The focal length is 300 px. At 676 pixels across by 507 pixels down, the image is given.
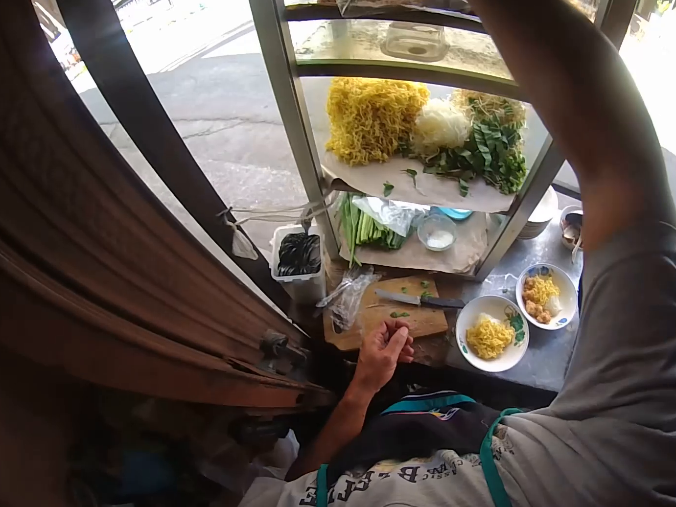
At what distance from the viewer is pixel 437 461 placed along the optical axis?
0.229m

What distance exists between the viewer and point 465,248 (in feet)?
2.300

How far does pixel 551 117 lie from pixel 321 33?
1.193 ft

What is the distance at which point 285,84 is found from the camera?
1.090ft

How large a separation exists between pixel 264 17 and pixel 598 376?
0.439 meters

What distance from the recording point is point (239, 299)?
1.399ft

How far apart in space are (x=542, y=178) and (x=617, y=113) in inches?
11.24

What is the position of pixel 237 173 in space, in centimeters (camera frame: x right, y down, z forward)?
(-106.6, -82.5, 296.0)

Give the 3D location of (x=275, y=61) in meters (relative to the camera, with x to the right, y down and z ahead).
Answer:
(-0.081, -0.226, 0.301)

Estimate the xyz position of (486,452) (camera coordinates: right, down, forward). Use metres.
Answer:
(0.121, 0.174, 0.194)

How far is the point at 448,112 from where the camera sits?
477 millimetres

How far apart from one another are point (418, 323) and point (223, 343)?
1.440 ft

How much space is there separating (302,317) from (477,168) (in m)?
0.521

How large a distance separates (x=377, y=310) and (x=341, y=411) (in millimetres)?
285

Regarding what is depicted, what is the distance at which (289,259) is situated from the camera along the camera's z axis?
24.16 inches

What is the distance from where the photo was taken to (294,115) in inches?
14.99

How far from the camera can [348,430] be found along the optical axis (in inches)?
17.19

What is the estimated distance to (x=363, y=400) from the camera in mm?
443
